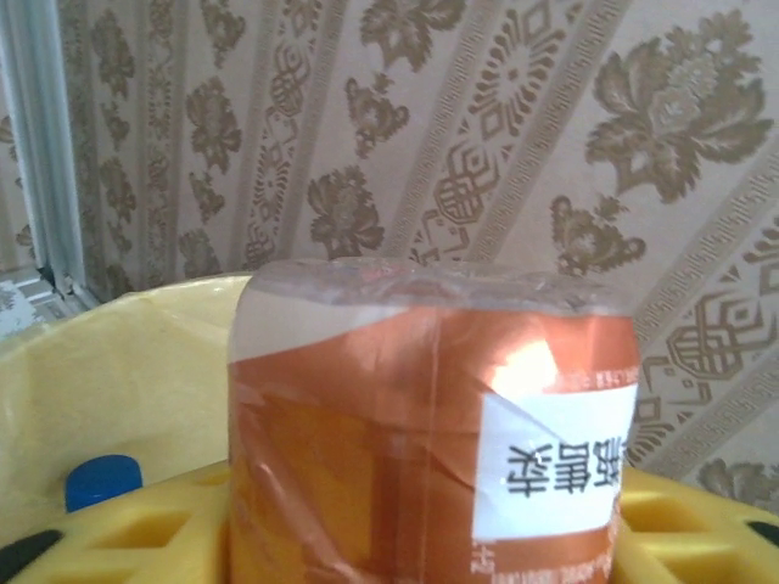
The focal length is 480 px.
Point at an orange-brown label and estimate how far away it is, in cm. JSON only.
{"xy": [426, 426], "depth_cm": 5.3}
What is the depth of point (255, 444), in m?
0.060
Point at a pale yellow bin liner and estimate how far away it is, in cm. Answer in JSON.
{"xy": [122, 366], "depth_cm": 20.7}
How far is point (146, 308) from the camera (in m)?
0.202
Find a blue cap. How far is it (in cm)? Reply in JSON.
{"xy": [102, 479], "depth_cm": 20.9}
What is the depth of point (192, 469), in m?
0.279
